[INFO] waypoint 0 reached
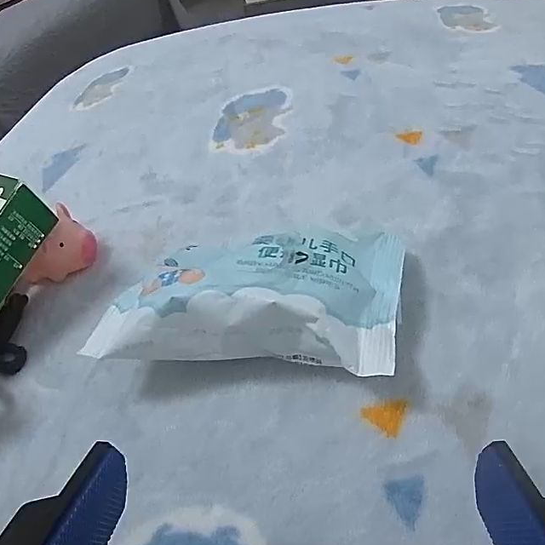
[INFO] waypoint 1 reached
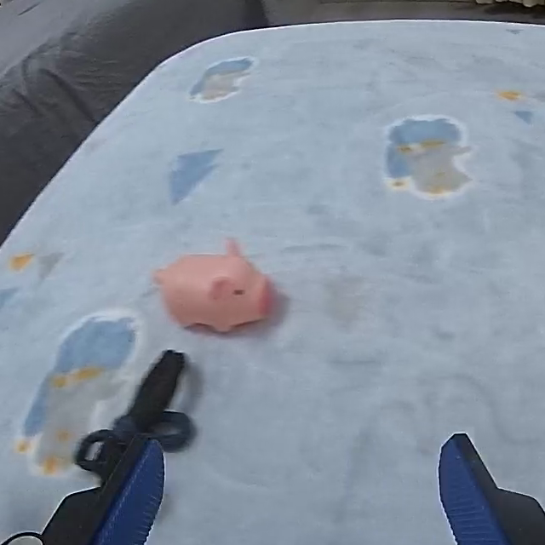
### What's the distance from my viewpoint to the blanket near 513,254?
Approx. 9.1in.

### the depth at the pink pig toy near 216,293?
Approx. 8.4in.

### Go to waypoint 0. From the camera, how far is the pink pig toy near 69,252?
Approx. 9.6in.

